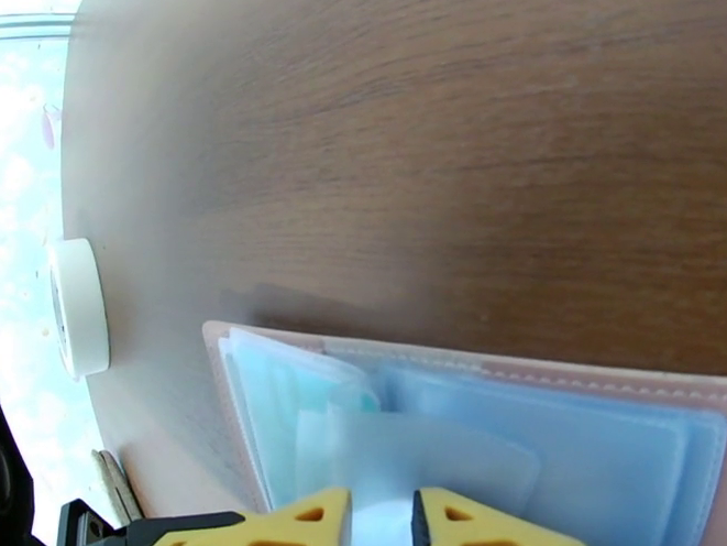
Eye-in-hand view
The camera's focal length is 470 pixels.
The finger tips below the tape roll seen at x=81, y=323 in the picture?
yes
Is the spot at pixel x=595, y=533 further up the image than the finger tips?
no
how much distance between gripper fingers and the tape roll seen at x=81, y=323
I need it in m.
0.311 m
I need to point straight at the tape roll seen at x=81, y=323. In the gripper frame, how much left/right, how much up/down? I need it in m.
left 0.242 m, then down 0.087 m
